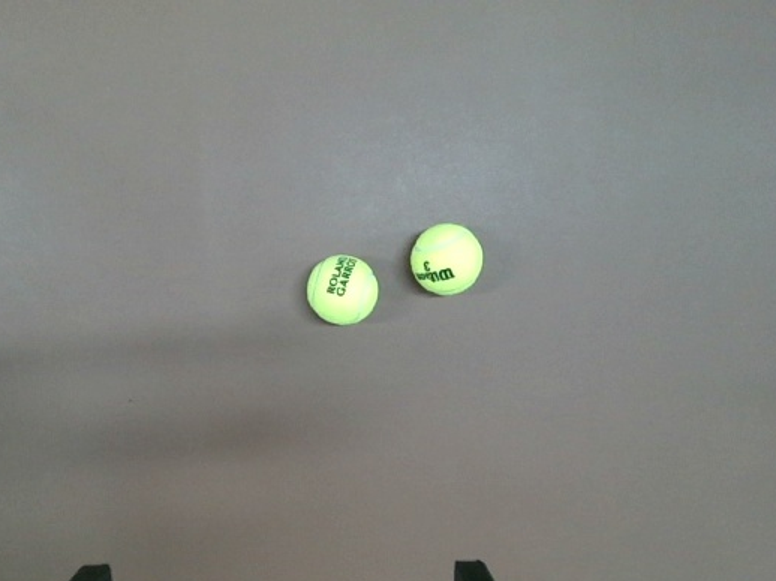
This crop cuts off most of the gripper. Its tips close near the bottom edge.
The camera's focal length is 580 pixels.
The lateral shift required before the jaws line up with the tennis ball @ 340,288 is 3.1cm to the right.
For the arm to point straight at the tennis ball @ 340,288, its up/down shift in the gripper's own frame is 8.4cm up.
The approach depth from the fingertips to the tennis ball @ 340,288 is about 38.7cm.
